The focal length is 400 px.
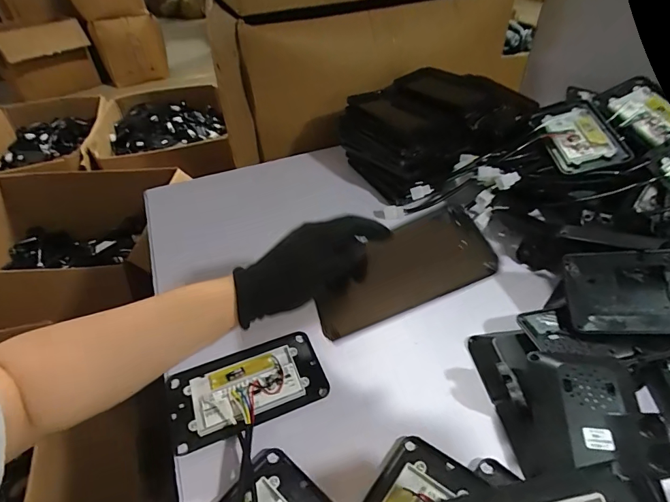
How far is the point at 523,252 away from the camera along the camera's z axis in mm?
537

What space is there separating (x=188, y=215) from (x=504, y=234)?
0.56 m

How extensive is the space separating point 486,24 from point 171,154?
1.03m

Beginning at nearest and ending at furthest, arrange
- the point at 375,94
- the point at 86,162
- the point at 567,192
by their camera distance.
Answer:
the point at 567,192 < the point at 375,94 < the point at 86,162

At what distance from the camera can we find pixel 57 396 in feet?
1.08

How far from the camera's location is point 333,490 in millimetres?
338

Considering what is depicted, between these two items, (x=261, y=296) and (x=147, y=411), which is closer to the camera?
(x=261, y=296)

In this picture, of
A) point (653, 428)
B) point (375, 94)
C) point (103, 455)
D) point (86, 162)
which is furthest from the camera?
point (86, 162)

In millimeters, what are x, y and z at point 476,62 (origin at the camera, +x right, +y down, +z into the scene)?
(352, -466, 981)

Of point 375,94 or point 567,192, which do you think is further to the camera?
point 375,94

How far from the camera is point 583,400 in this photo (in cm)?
33.9

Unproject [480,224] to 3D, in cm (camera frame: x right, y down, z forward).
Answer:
(21.0, -3.9, 57.2)

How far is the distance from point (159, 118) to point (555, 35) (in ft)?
5.21

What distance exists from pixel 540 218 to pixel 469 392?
0.34 metres

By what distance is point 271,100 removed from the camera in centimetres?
98.9

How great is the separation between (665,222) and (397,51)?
64.2 cm

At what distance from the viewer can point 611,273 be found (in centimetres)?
44.4

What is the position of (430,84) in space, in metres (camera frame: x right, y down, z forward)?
(0.178, -0.309, 0.736)

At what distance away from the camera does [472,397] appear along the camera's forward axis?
1.314ft

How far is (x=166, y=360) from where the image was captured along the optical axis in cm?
35.8

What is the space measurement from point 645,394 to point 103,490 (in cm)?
95.6

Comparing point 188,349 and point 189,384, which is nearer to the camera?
point 188,349

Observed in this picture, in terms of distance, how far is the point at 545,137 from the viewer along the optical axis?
604 millimetres
